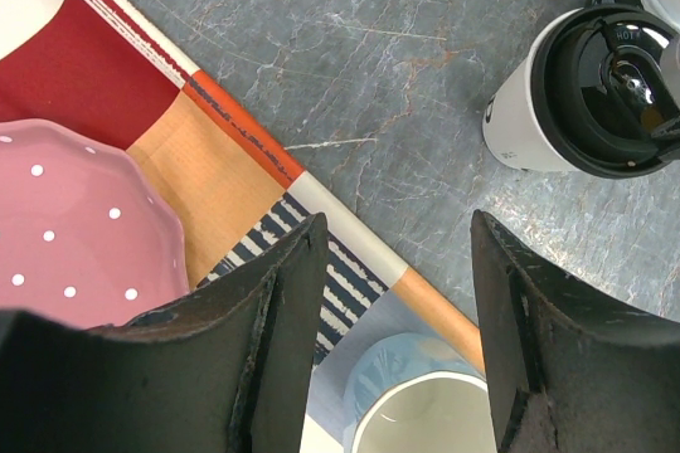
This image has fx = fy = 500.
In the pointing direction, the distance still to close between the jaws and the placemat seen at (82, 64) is 164 millimetres.
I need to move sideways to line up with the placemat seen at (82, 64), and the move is 202 millimetres to the left.
